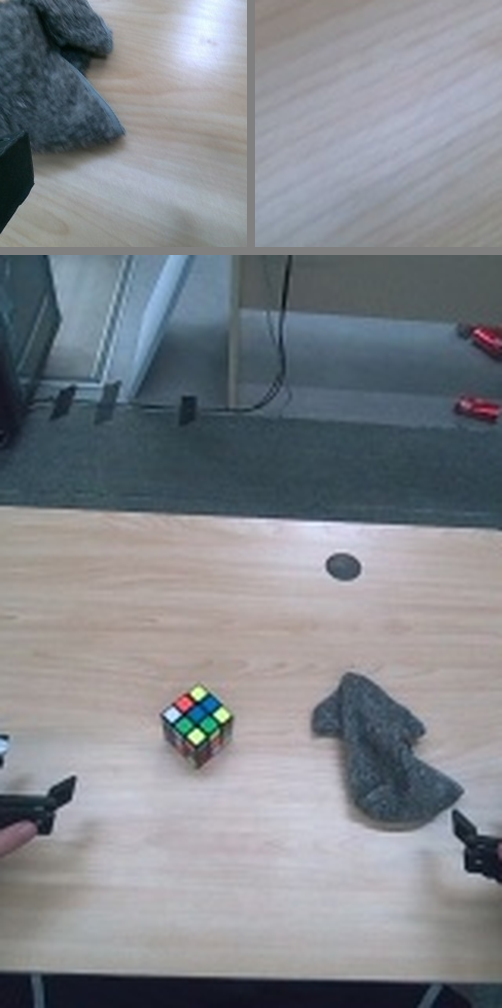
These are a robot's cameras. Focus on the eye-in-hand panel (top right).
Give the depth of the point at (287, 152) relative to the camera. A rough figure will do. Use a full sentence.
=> The image puts the point at (287, 152) at a depth of 14 centimetres.
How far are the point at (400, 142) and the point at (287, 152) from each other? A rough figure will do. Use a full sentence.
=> distance from the point at (400, 142) to the point at (287, 152) is roughly 3 centimetres
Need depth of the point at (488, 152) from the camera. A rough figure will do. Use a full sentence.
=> The point at (488, 152) has a depth from the camera of 15 centimetres.
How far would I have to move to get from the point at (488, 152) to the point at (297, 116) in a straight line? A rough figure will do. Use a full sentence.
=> The distance from the point at (488, 152) to the point at (297, 116) is 5 centimetres.
